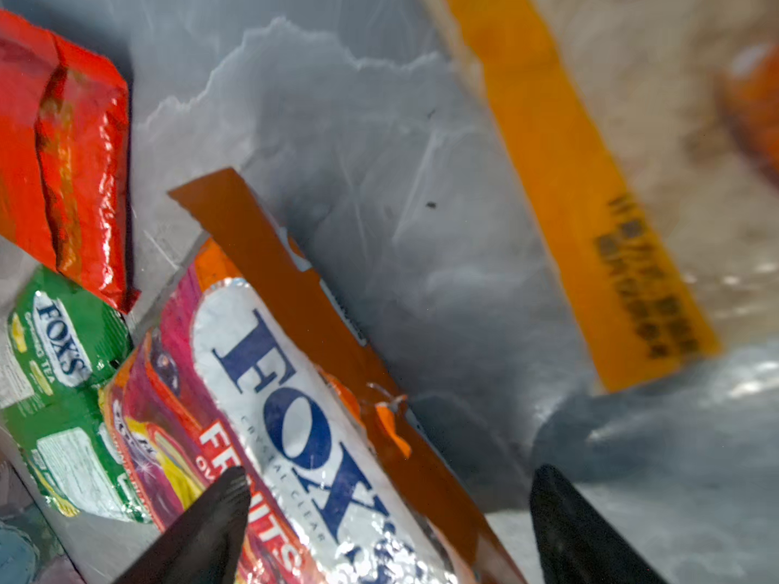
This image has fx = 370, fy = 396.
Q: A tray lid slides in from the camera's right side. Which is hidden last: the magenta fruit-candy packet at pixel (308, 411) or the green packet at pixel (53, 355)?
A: the green packet
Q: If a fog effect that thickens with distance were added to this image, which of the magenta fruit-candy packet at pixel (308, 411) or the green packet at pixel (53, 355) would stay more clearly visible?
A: the magenta fruit-candy packet
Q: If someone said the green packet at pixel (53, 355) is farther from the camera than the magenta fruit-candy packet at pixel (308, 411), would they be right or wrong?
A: right
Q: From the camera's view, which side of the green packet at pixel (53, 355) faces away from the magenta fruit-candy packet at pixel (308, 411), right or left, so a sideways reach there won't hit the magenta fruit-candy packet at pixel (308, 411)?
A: left
